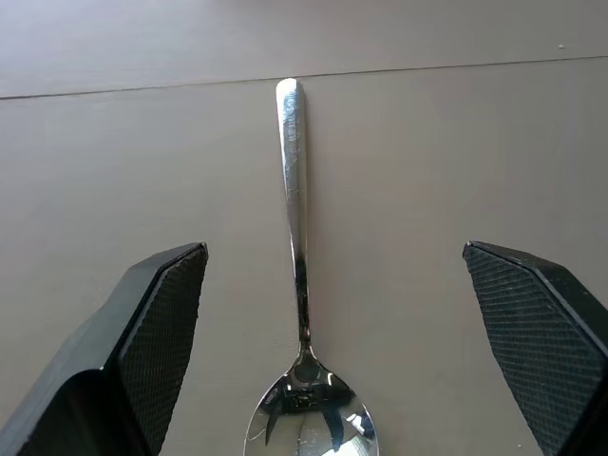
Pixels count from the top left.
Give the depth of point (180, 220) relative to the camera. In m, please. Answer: 0.162 m
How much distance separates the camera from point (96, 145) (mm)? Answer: 179 mm
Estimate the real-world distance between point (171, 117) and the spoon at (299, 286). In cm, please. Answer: 10.5 cm
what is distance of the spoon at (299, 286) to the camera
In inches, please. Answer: 5.9 in
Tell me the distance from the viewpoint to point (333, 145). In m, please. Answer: 0.172 m
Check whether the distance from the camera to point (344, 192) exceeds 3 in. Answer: Yes
